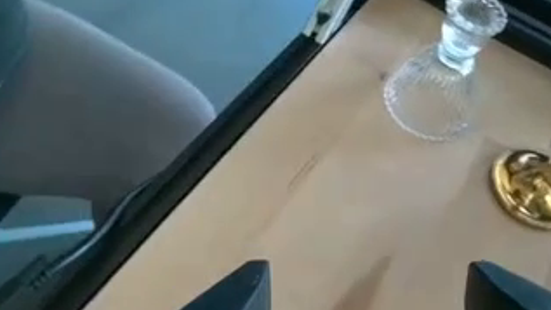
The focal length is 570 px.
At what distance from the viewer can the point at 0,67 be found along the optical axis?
0.58 meters

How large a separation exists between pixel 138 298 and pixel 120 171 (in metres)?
0.35

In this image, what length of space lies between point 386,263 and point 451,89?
0.493 ft

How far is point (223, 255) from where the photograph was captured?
0.33m

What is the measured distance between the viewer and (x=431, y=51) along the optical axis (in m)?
0.39

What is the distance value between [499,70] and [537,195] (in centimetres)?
12.8

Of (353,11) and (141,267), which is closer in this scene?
(141,267)

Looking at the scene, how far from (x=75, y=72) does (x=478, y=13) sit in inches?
17.28

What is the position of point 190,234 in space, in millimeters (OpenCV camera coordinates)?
(-49, 47, 333)

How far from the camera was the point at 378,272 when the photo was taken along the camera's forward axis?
0.33 meters

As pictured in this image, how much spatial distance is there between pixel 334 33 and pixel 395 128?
0.10m

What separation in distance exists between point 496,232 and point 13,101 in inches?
19.22

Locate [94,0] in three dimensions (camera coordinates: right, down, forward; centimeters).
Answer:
(-49.0, -42.0, 161.0)

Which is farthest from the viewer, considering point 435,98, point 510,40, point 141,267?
point 510,40

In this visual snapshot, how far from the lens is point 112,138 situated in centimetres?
62.6

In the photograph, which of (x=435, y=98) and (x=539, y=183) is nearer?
(x=539, y=183)

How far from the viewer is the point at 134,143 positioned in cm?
63.2

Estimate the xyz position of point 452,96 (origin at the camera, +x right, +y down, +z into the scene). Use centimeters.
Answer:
(13.4, -4.4, 41.7)

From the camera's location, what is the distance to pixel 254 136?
0.38 m

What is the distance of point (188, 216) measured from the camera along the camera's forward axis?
1.114ft

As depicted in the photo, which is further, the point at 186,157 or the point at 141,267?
the point at 186,157

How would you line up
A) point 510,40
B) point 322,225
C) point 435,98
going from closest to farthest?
1. point 322,225
2. point 435,98
3. point 510,40

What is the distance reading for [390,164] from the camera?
14.99 inches
